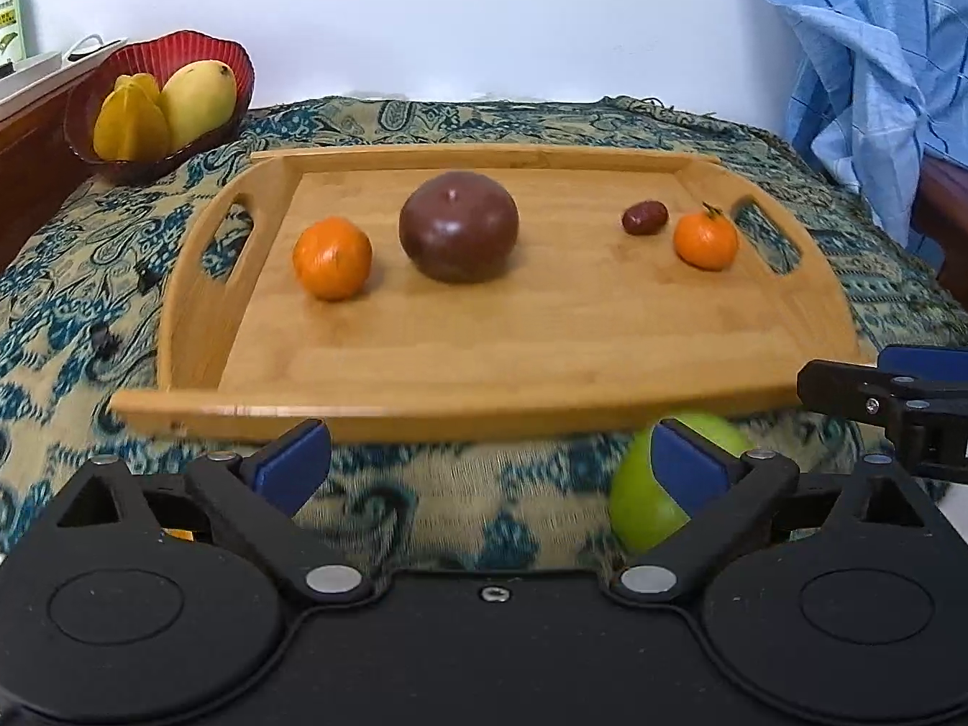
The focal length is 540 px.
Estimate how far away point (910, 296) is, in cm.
32.8
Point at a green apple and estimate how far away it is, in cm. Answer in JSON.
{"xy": [649, 503], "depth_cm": 16.4}
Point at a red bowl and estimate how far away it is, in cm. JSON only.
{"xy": [160, 111], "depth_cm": 39.7}
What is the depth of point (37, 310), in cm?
26.6
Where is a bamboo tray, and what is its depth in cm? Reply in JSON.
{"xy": [498, 345], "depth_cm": 25.4}
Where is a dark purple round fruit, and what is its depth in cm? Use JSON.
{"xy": [459, 226], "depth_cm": 26.8}
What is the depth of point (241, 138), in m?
0.47
